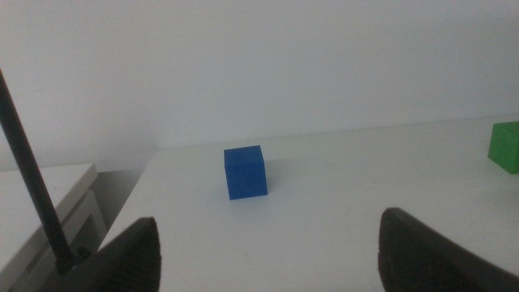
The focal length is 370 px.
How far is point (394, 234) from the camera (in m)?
0.106
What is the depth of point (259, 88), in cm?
62.5
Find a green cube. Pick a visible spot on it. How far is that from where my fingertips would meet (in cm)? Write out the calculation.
Where the fingertips would meet: at (271, 241), depth ~ 11.9 cm
Green cube: at (505, 146), depth ~ 48.2 cm
Ahead = object depth - fingertip depth = 48.2 - 11.9 = 36.3 cm
Right of the fingertips ~ 31.8 cm
Down from the fingertips ~ -3.1 cm
Distance = sqrt(ahead**2 + right**2 + down**2) = sqrt(36.3**2 + 31.8**2 + (-3.1)**2) = 48.4 cm
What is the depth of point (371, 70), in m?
0.612
